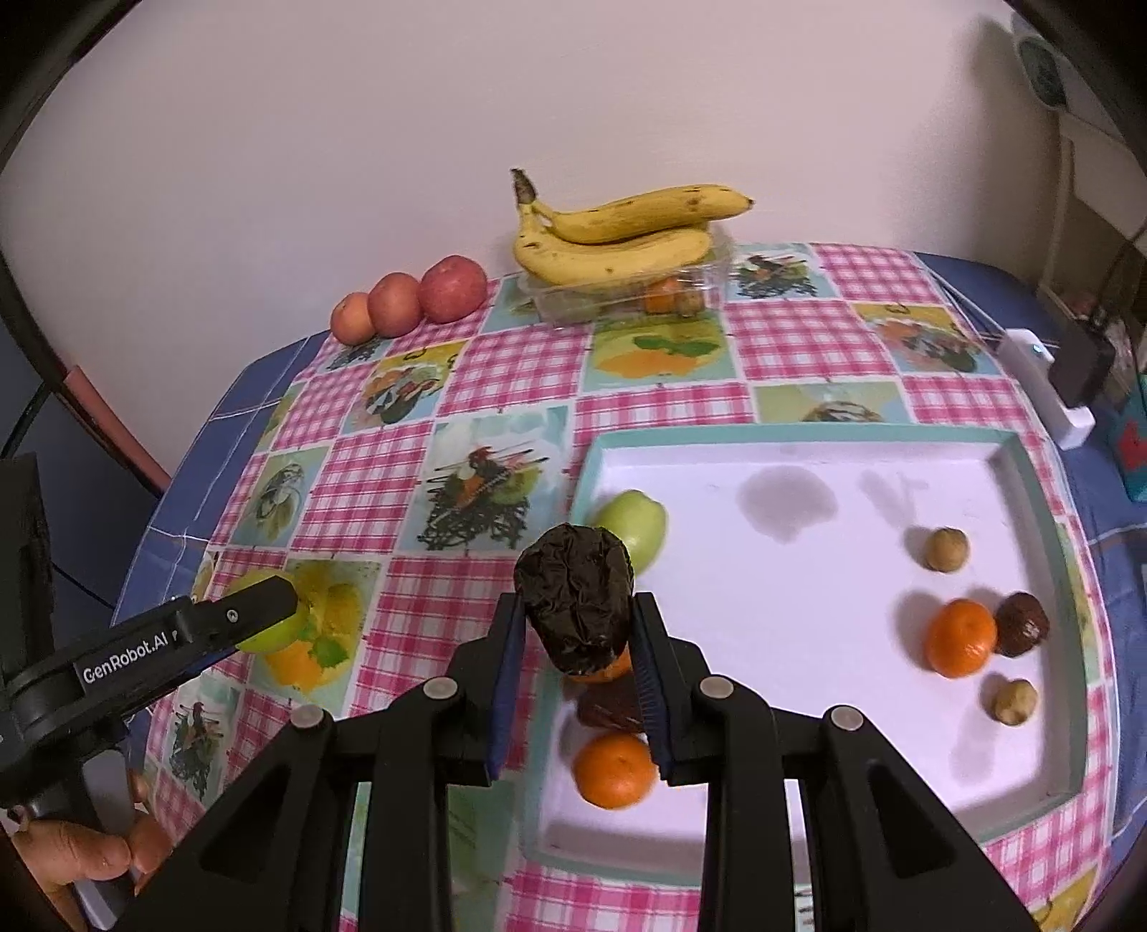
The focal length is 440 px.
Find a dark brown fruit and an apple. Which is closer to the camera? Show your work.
Dark brown fruit: at (607, 703), depth ~ 16.6 cm
Apple: at (631, 515), depth ~ 20.9 cm
Comparison: 16.6 < 20.9
Answer: dark brown fruit
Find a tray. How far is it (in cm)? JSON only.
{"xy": [790, 568], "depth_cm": 20.5}
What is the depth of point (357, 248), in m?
0.47
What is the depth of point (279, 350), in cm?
61.4
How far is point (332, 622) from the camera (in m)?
0.26
